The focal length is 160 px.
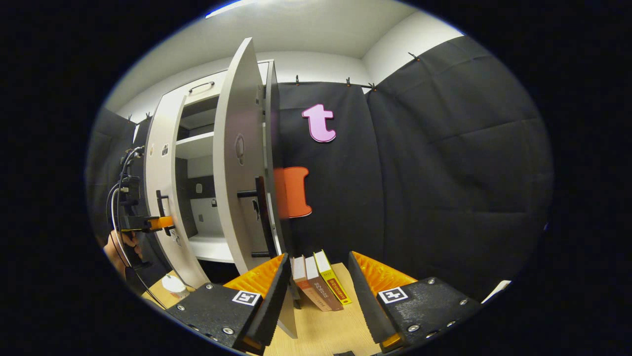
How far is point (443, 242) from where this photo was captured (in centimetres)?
51.8

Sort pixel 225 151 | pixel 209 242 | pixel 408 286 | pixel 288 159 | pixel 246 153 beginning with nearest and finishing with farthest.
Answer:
pixel 408 286
pixel 225 151
pixel 246 153
pixel 209 242
pixel 288 159

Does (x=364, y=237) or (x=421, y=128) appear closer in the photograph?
(x=421, y=128)

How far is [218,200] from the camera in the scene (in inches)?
5.96

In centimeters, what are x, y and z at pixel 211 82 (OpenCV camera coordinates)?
(-38.8, -41.4, 36.6)

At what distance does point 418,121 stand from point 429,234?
657 mm

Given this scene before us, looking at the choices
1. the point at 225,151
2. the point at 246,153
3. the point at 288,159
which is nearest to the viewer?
the point at 225,151

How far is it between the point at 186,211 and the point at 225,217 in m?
0.688

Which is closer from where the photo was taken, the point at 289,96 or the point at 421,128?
the point at 421,128

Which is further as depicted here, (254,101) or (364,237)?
(364,237)

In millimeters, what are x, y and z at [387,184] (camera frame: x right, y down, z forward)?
(439, 19, 909)

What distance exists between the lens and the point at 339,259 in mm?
851

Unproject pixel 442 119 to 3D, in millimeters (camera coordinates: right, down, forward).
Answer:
(580, -329, 505)

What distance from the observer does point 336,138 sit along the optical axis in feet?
2.977

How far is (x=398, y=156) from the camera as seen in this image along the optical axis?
83.3 cm

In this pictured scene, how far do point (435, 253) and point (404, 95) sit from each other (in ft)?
3.257

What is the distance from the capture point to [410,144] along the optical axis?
0.735 m

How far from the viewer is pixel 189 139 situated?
1.246 feet

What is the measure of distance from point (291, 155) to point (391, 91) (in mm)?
803

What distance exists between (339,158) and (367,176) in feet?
0.671

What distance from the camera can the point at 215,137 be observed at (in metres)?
0.150

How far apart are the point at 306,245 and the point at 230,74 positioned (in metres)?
0.908

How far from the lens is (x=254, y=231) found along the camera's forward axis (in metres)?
0.232
